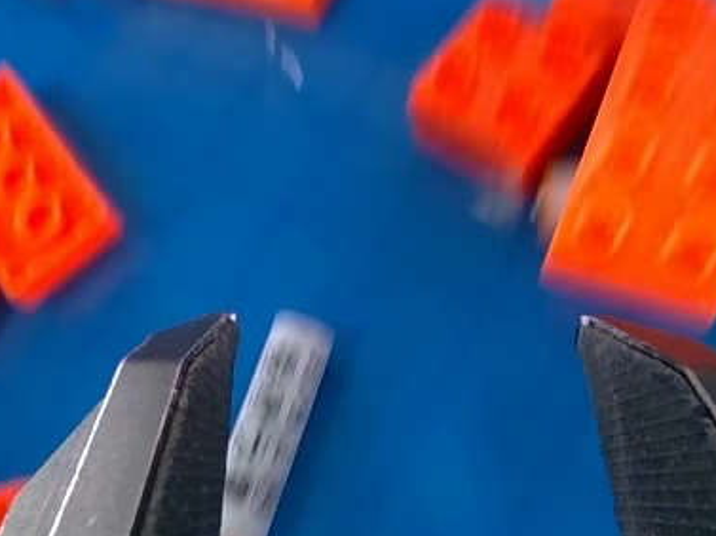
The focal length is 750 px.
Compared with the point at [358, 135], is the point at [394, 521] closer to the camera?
Yes.
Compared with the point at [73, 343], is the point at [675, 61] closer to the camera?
Yes.
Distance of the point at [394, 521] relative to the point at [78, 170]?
Around 0.107 m.
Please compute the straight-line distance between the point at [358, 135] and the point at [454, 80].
Around 0.027 m.
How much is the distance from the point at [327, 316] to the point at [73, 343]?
Around 0.061 m.
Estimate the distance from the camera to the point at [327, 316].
Around 0.162 m.
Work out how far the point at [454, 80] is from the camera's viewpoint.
Around 0.160 m.
